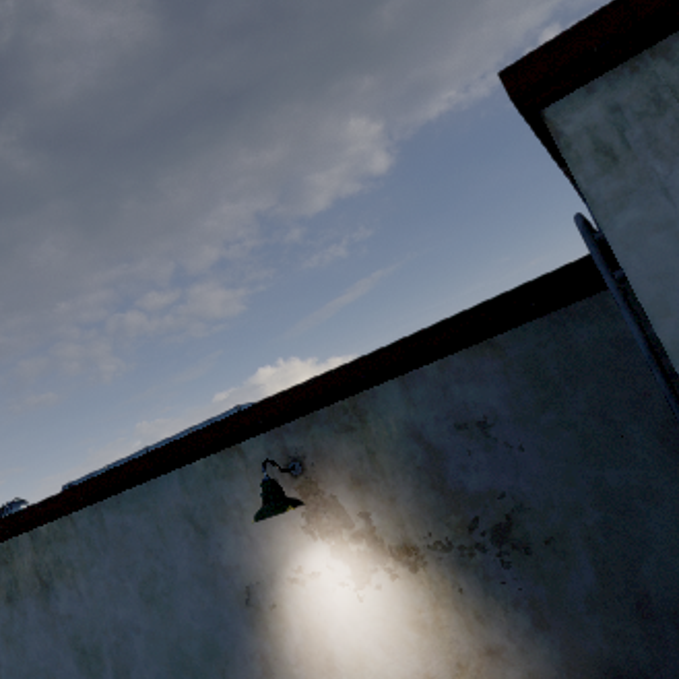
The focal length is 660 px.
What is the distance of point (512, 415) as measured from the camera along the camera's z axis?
5.16 m

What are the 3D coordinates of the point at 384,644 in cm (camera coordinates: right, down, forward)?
(31, 250, 558)

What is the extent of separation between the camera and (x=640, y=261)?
3343 mm

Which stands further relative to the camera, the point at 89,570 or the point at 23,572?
the point at 23,572

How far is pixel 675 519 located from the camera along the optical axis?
15.6 ft

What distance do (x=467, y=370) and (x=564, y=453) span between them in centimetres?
87

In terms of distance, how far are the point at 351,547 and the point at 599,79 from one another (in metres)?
3.95

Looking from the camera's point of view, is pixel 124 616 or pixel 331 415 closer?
pixel 331 415

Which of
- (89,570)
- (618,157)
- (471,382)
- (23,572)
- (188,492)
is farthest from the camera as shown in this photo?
(23,572)

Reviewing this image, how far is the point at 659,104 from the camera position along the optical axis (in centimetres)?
331

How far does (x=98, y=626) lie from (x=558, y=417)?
5.27 metres

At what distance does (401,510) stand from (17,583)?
506 centimetres

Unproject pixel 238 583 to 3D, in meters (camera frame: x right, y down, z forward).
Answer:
(-1.00, 2.30, 6.18)

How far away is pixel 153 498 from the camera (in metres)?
6.61

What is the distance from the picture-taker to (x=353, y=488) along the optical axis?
5.69 m

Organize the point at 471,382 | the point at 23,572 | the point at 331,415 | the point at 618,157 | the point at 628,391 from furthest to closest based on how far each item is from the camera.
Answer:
the point at 23,572 > the point at 331,415 > the point at 471,382 > the point at 628,391 > the point at 618,157

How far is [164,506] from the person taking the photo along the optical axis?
21.5 ft

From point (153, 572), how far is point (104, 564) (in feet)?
2.35

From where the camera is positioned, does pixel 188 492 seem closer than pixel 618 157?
No

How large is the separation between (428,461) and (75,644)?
4720 mm

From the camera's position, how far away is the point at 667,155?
3299 mm

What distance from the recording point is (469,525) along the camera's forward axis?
5.29 meters

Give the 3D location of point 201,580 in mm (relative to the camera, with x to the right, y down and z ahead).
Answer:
(-1396, 2371, 6359)
